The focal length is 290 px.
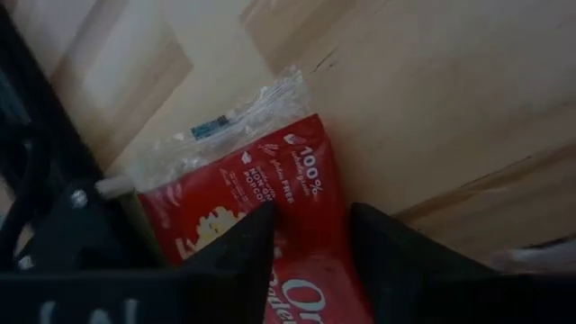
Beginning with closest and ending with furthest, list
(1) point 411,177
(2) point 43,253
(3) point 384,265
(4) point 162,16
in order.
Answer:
(3) point 384,265 < (1) point 411,177 < (4) point 162,16 < (2) point 43,253

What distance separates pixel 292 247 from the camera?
0.334 feet

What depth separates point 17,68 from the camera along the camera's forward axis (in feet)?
0.550

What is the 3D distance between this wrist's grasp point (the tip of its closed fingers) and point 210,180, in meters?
0.043

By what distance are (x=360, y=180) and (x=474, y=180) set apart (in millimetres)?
36

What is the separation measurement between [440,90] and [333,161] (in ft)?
0.127

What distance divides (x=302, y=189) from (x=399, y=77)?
0.047 metres

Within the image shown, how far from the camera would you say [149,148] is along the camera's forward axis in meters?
0.147

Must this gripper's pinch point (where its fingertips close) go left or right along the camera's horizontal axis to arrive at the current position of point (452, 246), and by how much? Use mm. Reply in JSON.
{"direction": "right", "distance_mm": 44}

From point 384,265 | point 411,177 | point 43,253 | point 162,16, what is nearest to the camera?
point 384,265

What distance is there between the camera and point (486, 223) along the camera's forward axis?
0.294 ft

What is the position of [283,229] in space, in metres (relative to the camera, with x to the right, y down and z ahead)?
(-0.002, 0.022, 0.101)

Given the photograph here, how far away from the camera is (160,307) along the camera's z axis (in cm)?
3.5

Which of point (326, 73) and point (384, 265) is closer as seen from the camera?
point (384, 265)

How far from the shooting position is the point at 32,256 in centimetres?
14.9

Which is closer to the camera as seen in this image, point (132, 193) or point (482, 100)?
point (482, 100)

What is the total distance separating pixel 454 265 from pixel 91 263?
0.153 meters

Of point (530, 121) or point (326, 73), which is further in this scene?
point (326, 73)

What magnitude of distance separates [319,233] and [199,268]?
4.7cm

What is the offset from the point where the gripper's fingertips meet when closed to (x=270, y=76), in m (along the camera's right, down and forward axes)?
(-0.017, -0.052, 0.001)

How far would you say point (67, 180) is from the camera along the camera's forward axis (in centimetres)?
16.0

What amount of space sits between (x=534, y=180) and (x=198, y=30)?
0.128 m

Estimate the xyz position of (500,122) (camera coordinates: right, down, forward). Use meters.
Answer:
(0.061, -0.012, 0.083)

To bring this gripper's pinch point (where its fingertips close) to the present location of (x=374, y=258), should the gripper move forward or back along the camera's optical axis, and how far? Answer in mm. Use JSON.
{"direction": "back", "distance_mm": 28}

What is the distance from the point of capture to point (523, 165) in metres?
0.083

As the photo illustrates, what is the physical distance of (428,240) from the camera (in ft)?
0.237

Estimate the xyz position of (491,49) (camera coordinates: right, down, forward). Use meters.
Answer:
(0.056, -0.032, 0.080)
